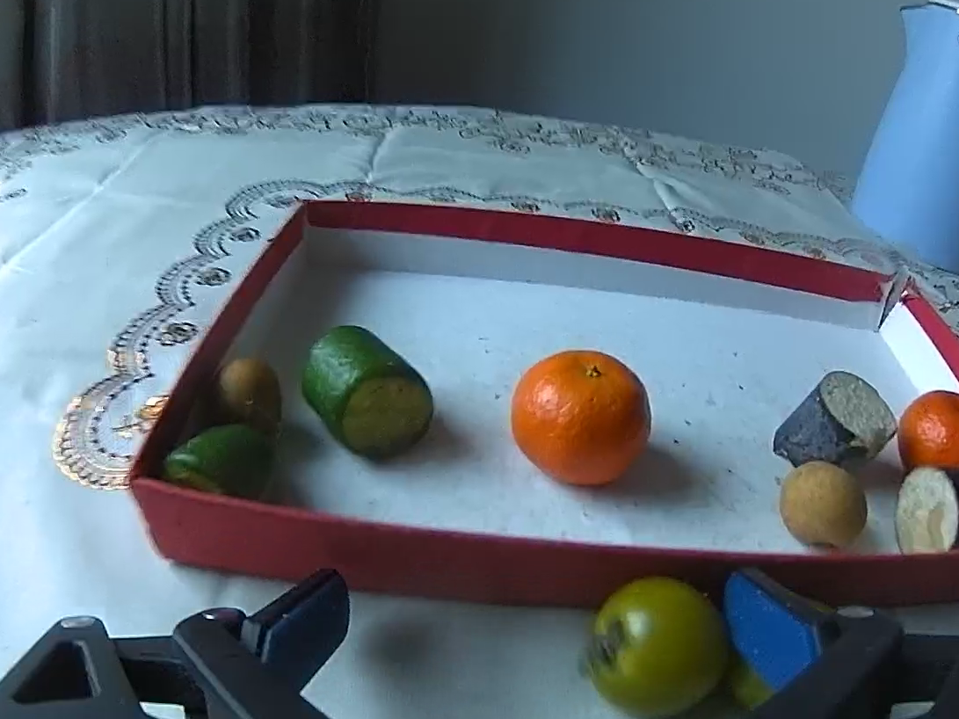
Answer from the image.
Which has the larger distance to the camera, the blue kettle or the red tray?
The farther one is the blue kettle.

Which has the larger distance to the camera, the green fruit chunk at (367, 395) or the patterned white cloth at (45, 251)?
The farther one is the patterned white cloth.

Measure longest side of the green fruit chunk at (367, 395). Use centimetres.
Roughly 4.5 cm at its longest.

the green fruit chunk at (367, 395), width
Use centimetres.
That'd be about 3.1 cm.

